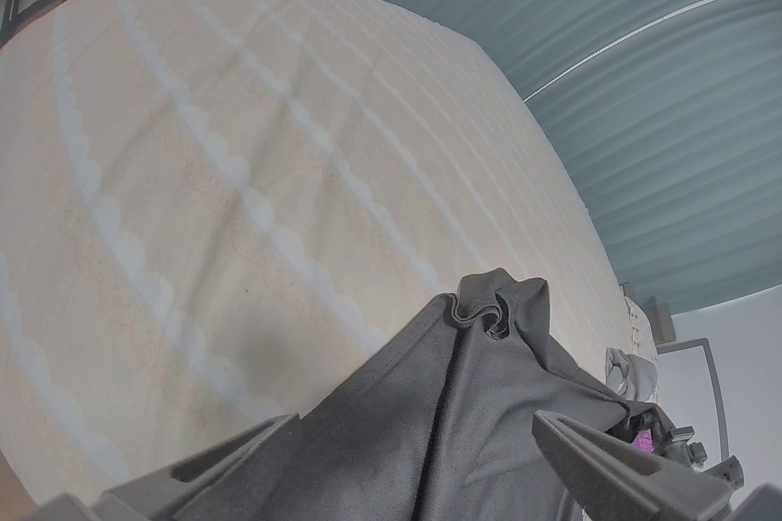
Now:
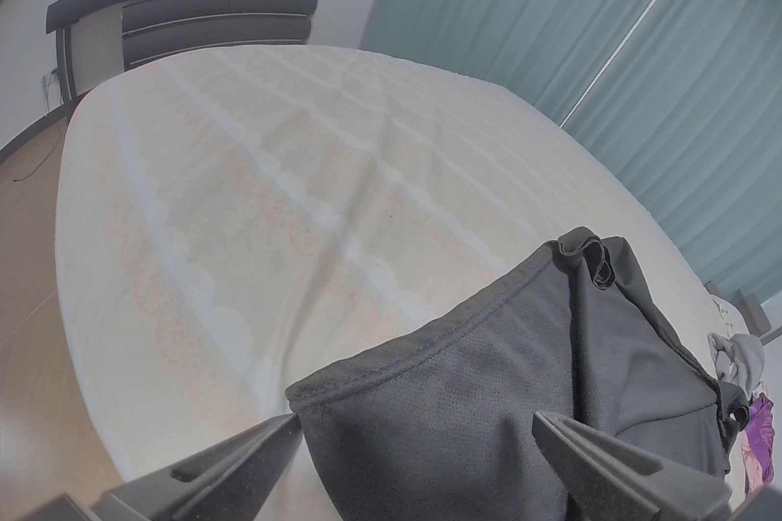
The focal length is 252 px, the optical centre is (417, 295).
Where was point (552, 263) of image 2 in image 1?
[441, 320]
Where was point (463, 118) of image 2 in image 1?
[399, 92]
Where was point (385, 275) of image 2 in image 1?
[234, 380]
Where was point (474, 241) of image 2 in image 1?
[347, 311]
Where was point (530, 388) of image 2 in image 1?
[377, 474]
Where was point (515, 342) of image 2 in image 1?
[369, 433]
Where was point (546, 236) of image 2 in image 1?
[447, 280]
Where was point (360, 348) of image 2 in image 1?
hidden
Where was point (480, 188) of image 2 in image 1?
[379, 218]
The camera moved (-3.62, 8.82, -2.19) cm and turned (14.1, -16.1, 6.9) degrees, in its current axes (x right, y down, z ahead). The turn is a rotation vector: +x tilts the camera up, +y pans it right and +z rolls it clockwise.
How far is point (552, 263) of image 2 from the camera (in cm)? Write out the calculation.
In image 1: (441, 320)
Lens distortion: too large to triangulate
Depth ≈ 19.8 cm
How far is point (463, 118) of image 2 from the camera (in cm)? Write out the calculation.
In image 1: (399, 92)
Lens distortion: too large to triangulate
Depth ≈ 32.8 cm
